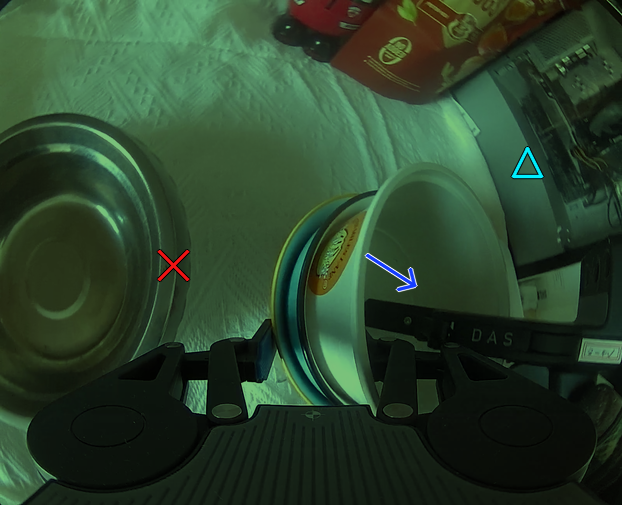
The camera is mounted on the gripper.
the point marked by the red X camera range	13 centimetres
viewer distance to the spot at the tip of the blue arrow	18 centimetres
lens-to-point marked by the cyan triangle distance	32 centimetres
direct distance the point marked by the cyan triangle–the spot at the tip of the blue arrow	33 centimetres
